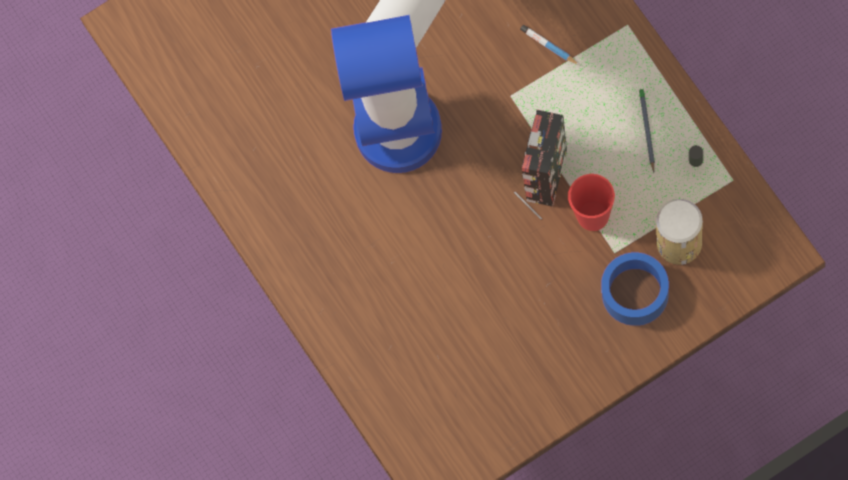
What is the distance between the cup at (591, 201) and the can at (679, 231), measured point to point? Round it.

0.2 m

What is the distance between the box at (544, 157) and the spot at pixel (342, 51), measured point to point? Round it.

0.5 m

What distance separates the spot at pixel (397, 71) from the camera? Round it.

4.8 m

At what distance from the camera does the box at (544, 157) appear? Round it.

5.1 m

Give me the direct distance from the spot at pixel (362, 189) to the cylinder at (696, 156). Round it.

0.5 m

Estimate depth: the can at (679, 231). Round it.

5.1 m

Find the distance between the spot at pixel (624, 265) and the camera. Round it.

5.2 m

How far off is the spot at pixel (481, 31) from whoever took this picture? Round it.

5.4 m

